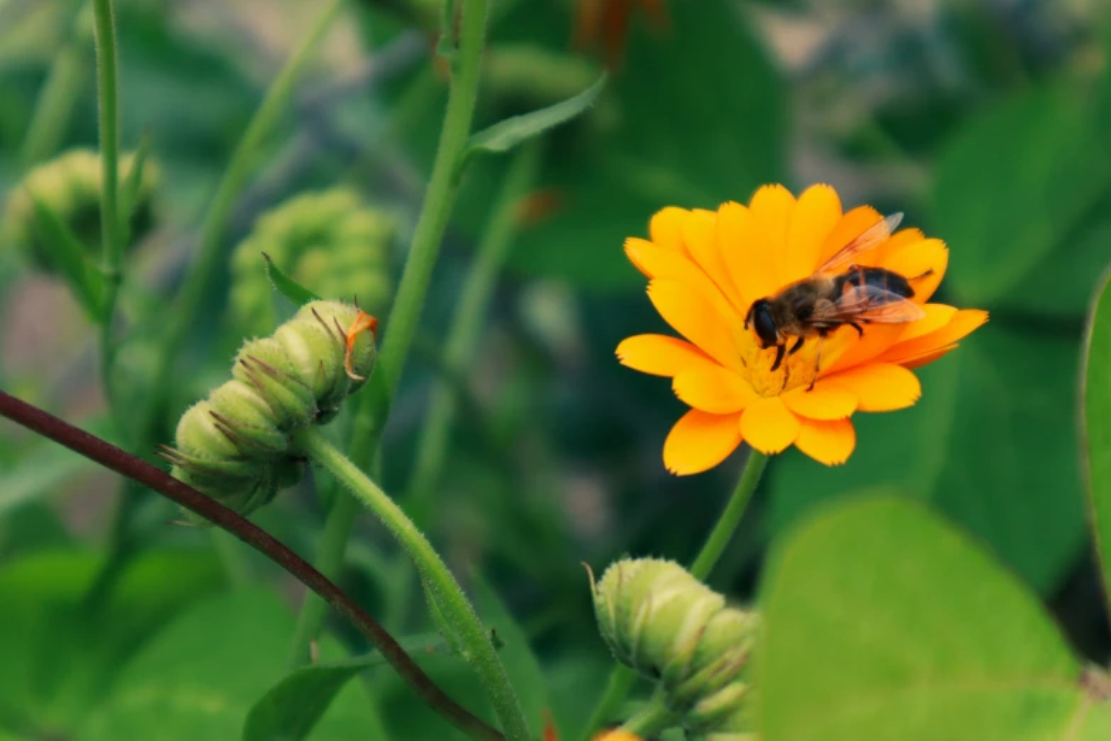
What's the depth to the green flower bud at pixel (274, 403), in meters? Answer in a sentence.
From the lens, the green flower bud at pixel (274, 403) is about 0.12 meters away.

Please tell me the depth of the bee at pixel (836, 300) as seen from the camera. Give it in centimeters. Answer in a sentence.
The bee at pixel (836, 300) appears at a camera distance of 15 centimeters.

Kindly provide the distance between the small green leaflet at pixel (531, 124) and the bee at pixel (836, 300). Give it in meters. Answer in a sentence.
Between the small green leaflet at pixel (531, 124) and the bee at pixel (836, 300), the distance is 0.03 meters.

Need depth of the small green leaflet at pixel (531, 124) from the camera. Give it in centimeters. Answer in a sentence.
Seen from the camera, the small green leaflet at pixel (531, 124) lies at a depth of 13 centimeters.

